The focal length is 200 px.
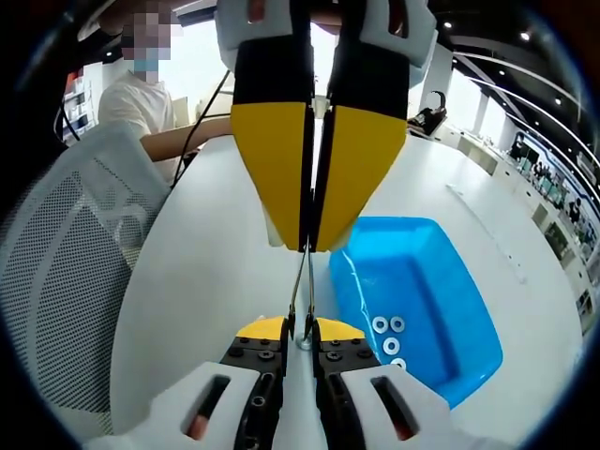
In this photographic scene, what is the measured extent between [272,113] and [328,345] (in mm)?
88

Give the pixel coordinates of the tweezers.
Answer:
[296,286]

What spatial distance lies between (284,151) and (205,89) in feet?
14.92

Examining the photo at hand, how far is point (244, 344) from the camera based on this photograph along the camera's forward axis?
0.07 m

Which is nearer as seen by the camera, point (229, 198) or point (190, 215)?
point (190, 215)

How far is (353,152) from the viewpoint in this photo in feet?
0.16

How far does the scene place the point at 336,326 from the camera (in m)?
0.09

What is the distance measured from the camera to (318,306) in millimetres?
160

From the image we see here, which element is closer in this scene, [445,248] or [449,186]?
[445,248]

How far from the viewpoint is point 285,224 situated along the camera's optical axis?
62 mm

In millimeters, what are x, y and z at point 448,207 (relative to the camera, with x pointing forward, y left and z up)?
(304, -282, 42)

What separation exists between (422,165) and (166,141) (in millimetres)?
695

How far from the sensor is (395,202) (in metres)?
0.29

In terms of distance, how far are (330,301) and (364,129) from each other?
0.15m

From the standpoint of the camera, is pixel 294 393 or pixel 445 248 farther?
pixel 445 248

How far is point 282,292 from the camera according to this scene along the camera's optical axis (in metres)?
0.17

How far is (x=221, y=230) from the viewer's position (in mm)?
217

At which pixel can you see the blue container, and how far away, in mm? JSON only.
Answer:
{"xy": [441, 281], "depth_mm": 157}

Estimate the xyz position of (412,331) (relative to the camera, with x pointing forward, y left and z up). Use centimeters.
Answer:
(14.1, -9.9, -9.1)
